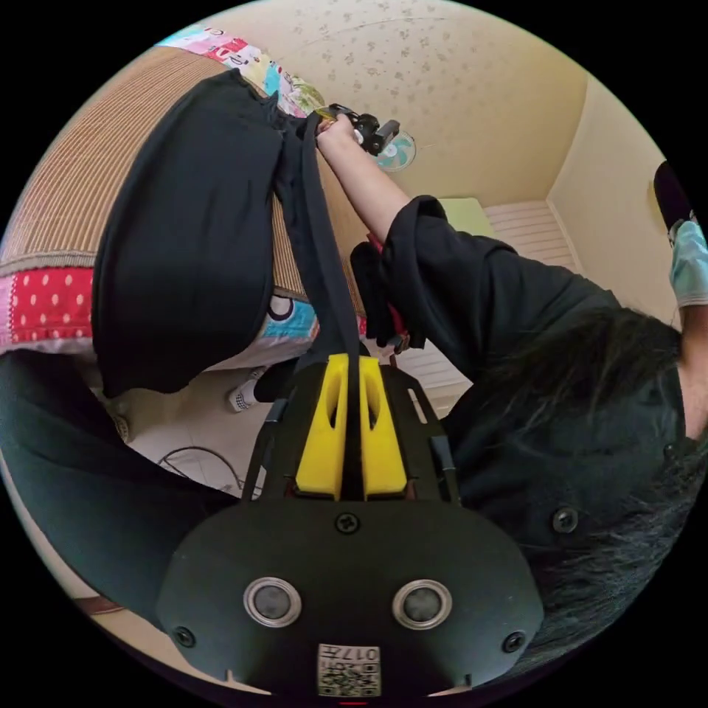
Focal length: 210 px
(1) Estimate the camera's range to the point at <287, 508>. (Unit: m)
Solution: 0.049 meters
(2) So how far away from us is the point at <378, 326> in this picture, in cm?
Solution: 61.8 centimeters
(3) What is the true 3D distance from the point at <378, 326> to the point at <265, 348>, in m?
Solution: 0.358 meters
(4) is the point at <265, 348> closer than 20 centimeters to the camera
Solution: no
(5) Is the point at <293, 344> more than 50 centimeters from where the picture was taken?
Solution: no
